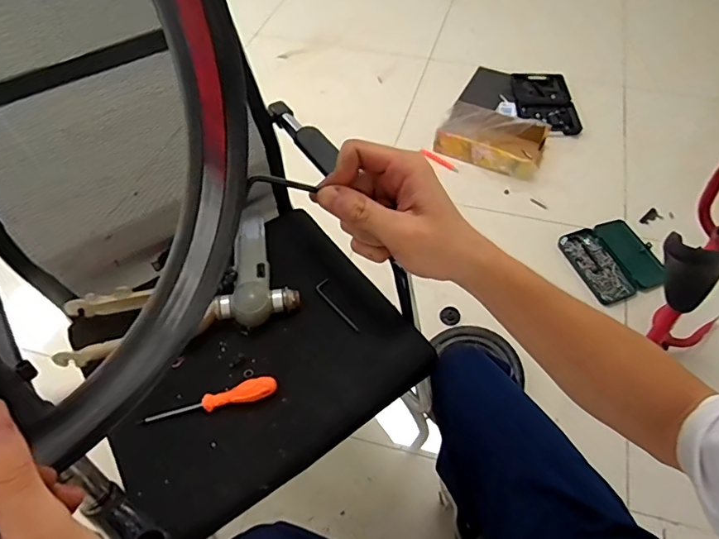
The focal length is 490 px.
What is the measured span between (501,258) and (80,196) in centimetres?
74.8

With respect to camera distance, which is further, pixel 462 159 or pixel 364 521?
pixel 462 159

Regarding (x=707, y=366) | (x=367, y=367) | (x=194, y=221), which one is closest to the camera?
(x=194, y=221)

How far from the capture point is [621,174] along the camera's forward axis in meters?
1.549

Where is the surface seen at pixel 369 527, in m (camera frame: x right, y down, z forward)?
(0.023, 0.551, 1.057)

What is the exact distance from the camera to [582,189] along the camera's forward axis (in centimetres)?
150.5

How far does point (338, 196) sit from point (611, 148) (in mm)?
1565

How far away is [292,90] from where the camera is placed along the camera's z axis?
208.4cm

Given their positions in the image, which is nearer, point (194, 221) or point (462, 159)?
point (194, 221)

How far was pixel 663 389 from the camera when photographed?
1.145ft

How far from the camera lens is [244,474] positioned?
0.694 m

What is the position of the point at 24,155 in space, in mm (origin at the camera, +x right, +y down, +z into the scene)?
(-483, -167, 759)

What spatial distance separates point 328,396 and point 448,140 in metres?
1.145

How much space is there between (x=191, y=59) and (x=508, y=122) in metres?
1.600

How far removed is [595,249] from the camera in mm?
1383

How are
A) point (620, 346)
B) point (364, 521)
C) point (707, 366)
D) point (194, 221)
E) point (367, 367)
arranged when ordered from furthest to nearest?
point (707, 366) → point (364, 521) → point (367, 367) → point (620, 346) → point (194, 221)

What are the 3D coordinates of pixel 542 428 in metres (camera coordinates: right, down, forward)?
(0.239, 0.208, 0.626)

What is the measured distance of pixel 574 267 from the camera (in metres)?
1.367

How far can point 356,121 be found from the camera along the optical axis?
208.2 centimetres

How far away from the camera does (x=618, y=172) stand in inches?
61.16

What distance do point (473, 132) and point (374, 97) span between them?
510 mm

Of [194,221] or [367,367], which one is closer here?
[194,221]
